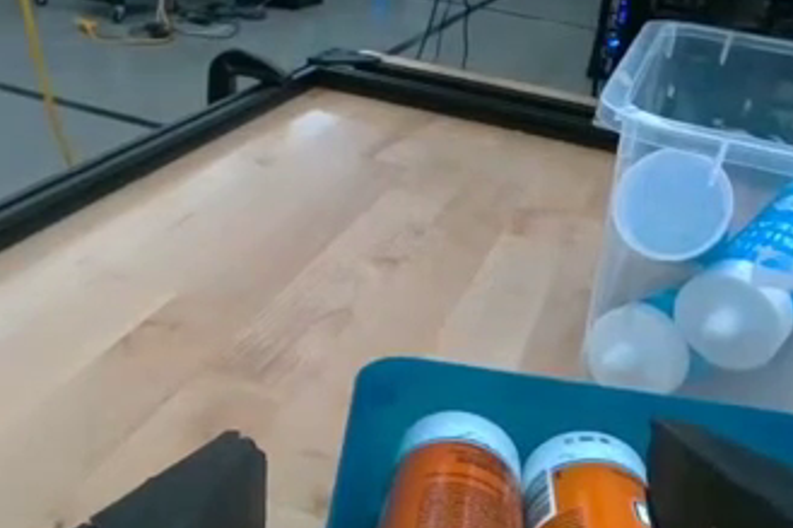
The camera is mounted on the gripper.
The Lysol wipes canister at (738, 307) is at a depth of 0.33 metres.
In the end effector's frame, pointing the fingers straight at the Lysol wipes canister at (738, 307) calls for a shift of 0.14 metres right and 0.06 metres down.
